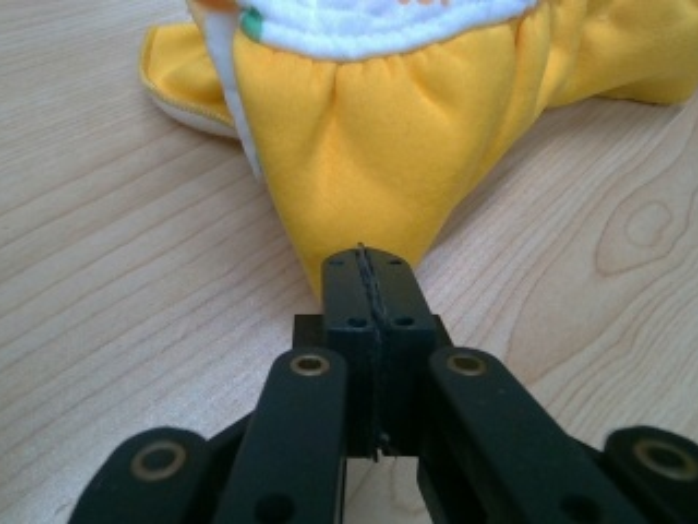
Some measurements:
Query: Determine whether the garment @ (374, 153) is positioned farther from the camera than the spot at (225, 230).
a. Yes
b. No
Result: b. No
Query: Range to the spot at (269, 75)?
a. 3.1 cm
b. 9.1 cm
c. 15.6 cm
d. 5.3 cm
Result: b. 9.1 cm
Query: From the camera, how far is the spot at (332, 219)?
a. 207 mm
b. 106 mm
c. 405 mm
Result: b. 106 mm
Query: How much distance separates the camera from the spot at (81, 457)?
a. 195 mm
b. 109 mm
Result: b. 109 mm
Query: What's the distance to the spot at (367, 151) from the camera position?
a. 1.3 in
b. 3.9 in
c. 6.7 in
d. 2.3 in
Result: b. 3.9 in
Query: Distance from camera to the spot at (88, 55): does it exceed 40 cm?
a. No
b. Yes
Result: a. No
